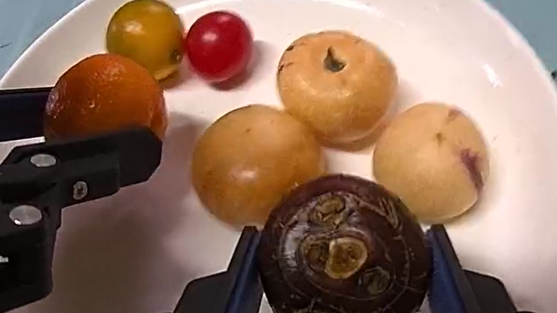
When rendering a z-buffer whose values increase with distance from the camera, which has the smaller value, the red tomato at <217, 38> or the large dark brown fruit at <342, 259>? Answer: The large dark brown fruit
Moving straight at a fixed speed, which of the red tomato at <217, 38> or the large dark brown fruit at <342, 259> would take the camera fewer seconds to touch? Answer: The large dark brown fruit
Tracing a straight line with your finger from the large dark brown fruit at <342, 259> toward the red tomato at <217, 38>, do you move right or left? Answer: Left
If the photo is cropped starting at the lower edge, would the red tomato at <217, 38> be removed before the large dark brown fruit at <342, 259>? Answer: No
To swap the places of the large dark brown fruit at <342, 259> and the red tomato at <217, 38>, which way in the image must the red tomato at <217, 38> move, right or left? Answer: Right
